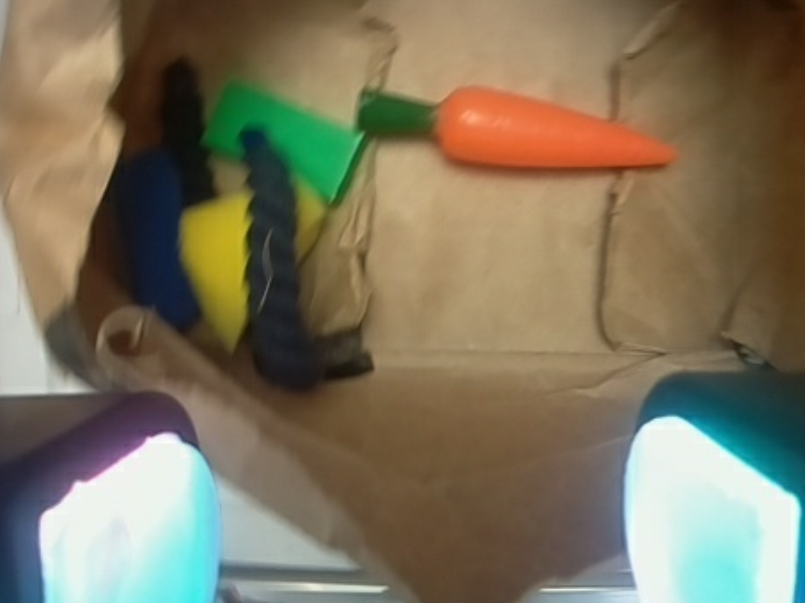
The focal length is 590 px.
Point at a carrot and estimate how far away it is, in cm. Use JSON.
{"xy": [483, 126], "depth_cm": 22.1}
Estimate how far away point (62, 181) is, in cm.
14.0
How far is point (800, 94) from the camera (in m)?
0.216
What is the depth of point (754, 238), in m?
0.233
